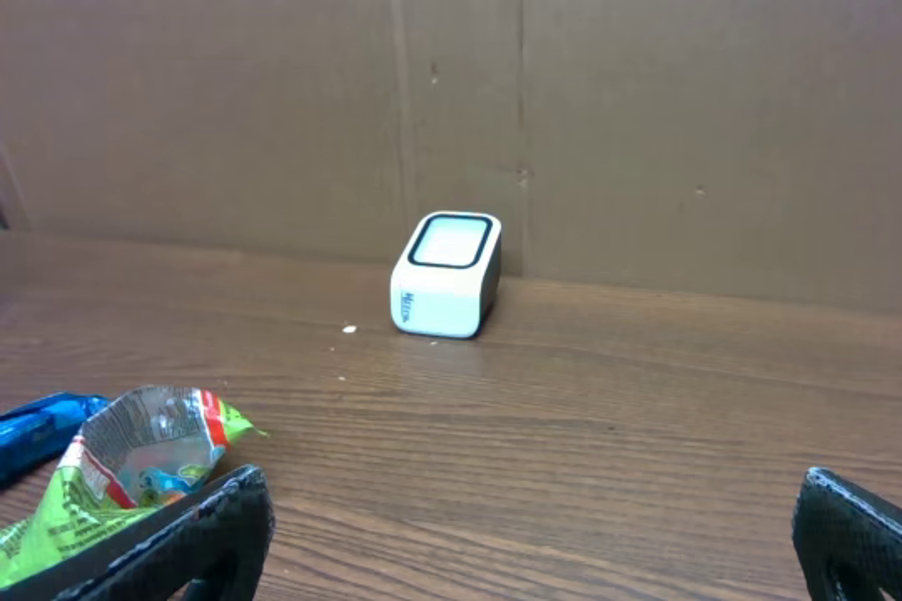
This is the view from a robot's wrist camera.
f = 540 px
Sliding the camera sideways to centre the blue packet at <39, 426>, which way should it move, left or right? left
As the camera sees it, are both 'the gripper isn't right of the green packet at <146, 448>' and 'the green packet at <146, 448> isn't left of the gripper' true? no
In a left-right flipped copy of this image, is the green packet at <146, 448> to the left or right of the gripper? right
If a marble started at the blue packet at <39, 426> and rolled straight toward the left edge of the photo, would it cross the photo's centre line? no
